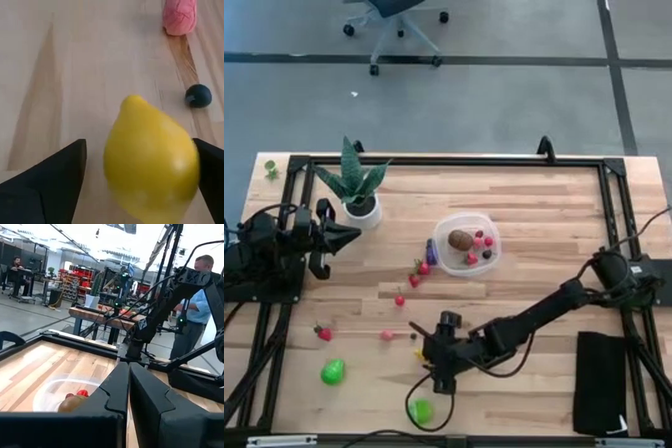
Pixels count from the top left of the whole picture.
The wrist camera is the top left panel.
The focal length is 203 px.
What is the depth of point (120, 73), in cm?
14.3
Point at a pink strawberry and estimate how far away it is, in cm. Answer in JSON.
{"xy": [180, 15], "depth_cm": 14.0}
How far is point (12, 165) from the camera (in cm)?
11.8
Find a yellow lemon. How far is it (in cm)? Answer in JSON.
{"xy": [149, 165], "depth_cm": 7.2}
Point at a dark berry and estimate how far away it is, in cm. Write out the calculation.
Location: (198, 96)
Edges: (185, 95), (211, 95)
Apparent size = 211 - 185 = 26 px
Physical size ≈ 1.6 cm
Depth = focal length · physical size / apparent size = 203 · 1.6 / 26 = 12.5 cm
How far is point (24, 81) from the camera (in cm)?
14.2
